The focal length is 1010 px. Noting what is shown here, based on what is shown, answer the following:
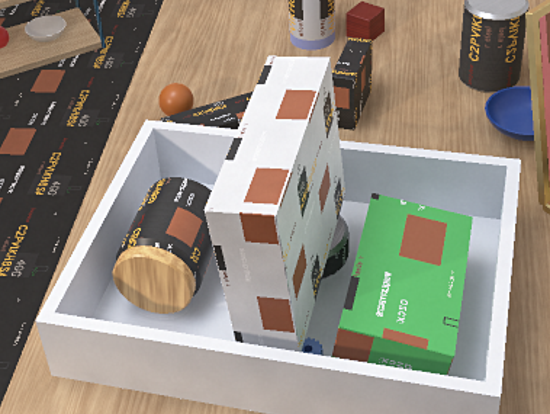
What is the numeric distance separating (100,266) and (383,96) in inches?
17.32

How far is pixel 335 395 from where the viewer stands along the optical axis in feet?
2.806

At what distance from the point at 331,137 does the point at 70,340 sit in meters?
0.307

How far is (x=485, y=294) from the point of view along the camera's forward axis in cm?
98.6

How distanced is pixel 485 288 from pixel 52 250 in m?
1.159

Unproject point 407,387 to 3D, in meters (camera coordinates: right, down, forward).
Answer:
(0.106, 0.145, 0.825)

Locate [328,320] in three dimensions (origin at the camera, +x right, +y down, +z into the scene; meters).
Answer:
(0.051, 0.108, 0.970)

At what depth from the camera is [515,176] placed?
1003 millimetres

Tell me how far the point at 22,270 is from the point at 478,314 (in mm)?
1169

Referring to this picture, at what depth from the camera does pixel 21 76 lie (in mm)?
2425

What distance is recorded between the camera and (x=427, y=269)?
0.926 meters

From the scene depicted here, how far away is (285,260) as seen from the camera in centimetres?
82.0

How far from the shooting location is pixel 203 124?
1.158m

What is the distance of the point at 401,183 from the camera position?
1.062m

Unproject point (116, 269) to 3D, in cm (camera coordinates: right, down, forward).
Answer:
(-14.9, 5.9, 95.0)

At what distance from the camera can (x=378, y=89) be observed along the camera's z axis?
1253mm
